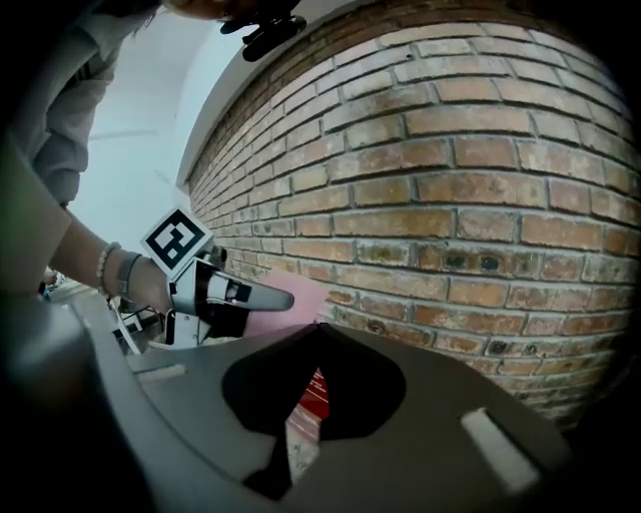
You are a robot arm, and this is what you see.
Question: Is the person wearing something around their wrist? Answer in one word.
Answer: Yes

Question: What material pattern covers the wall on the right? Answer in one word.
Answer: Brick

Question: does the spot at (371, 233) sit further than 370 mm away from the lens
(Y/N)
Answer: N

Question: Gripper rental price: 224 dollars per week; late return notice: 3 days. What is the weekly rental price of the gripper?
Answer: The gripper costs 224 dollars per week to rent.

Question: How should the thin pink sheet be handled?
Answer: Grip it gently by an edge so that it doesn't crease or tear.

